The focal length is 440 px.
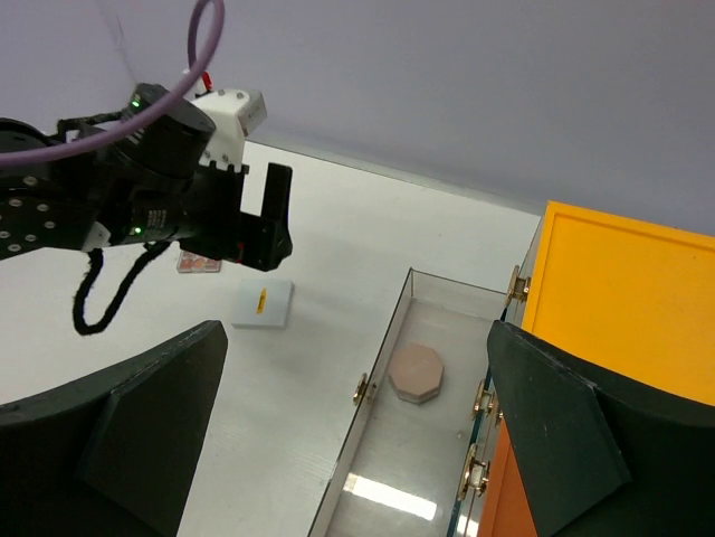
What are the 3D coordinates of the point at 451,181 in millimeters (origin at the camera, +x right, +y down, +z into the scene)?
(169, -145, 755)

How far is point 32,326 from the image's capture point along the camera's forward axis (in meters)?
0.631

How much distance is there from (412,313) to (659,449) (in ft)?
1.790

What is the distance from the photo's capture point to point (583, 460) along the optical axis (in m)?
0.085

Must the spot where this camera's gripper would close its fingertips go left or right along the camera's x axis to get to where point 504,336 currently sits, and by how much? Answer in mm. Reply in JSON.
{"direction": "right", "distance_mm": 45}

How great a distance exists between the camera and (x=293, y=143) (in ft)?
2.720

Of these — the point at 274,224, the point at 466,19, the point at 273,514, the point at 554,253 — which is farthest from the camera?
the point at 466,19

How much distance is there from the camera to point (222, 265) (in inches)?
26.44

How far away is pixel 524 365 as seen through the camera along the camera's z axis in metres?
0.115

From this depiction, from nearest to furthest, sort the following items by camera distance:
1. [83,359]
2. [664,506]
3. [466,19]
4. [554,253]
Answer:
[664,506]
[554,253]
[466,19]
[83,359]

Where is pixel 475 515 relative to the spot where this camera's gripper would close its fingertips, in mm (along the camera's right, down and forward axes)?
(80, 143, 138)

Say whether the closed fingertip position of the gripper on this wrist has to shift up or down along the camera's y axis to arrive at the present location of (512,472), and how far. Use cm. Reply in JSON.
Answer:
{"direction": "down", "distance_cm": 11.0}

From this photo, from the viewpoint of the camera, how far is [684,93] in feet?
1.626

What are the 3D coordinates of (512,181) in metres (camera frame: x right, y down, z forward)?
(0.254, -0.135, 0.703)

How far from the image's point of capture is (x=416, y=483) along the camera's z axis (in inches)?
19.06

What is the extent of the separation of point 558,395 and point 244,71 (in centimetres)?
78.4

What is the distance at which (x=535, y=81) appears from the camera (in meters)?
0.556

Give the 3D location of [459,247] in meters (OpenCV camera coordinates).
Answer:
(0.161, -0.028, 0.666)

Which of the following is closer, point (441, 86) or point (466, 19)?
point (466, 19)

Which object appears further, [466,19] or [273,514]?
[466,19]

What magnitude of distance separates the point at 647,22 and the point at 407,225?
38.0 centimetres

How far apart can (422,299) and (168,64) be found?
2.107ft

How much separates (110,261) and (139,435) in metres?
0.692

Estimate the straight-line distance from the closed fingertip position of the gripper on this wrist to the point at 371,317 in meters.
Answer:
0.462

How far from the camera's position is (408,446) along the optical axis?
50.7cm

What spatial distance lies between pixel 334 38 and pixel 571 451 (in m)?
0.653

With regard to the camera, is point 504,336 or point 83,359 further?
point 83,359
